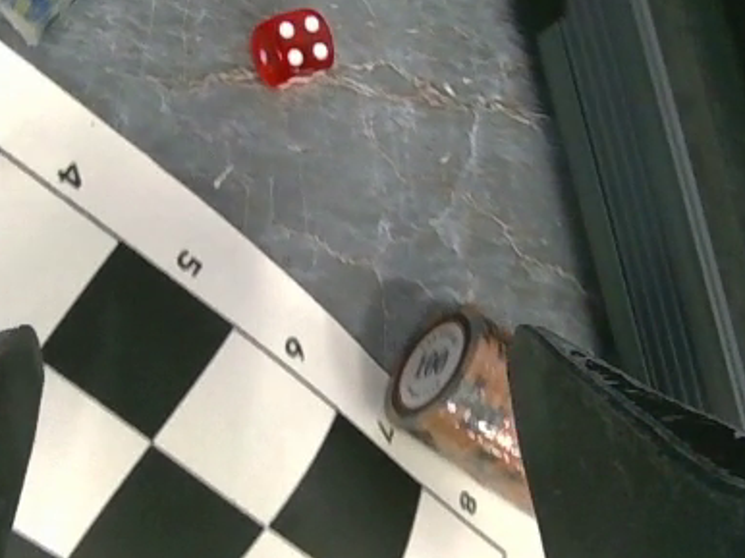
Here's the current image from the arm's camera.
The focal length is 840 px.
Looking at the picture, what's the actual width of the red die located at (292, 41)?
About 0.9 inches
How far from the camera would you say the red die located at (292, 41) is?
About 8.7 inches
